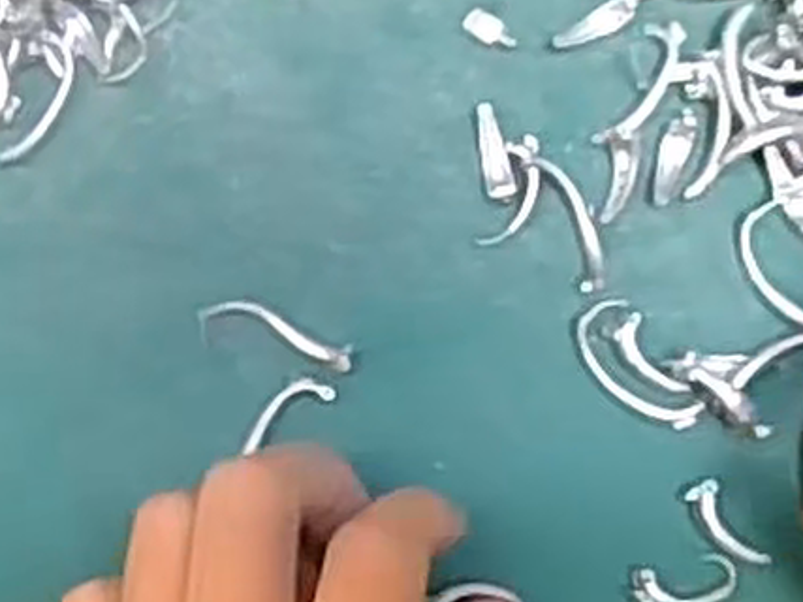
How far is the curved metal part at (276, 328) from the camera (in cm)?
28.5
